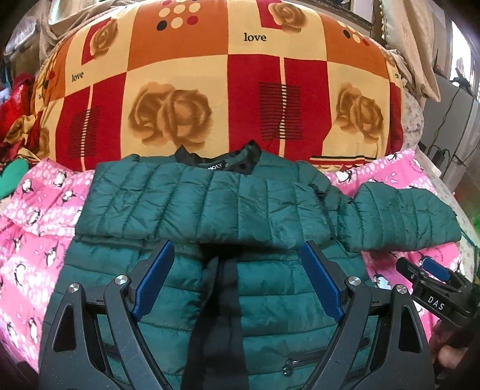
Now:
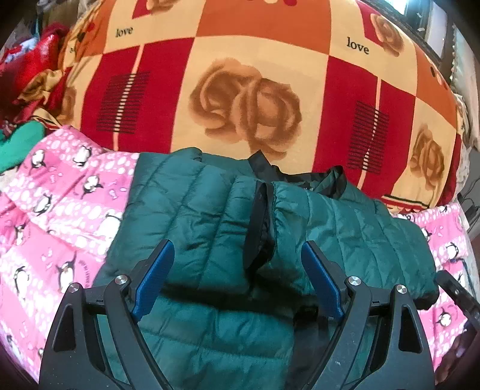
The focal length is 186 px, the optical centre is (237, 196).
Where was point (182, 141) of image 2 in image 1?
[127, 153]
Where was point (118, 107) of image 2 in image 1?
[81, 137]
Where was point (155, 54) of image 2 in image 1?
[101, 91]
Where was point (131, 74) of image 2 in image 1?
[87, 110]
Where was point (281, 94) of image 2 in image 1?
[191, 98]
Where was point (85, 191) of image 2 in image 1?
[63, 201]
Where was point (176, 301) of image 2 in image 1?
[113, 248]
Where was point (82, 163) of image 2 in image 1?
[61, 184]
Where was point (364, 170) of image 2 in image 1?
[282, 139]
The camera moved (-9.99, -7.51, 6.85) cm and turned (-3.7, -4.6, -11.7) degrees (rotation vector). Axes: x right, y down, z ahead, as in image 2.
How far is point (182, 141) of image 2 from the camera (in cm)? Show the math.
Match in image 1: (127, 153)
Lens distortion: too large to triangulate
Estimated depth ≈ 31.4 cm
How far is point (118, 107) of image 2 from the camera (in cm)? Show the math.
Match in image 1: (81, 137)
Lens distortion: too large to triangulate
Estimated depth ≈ 29.9 cm
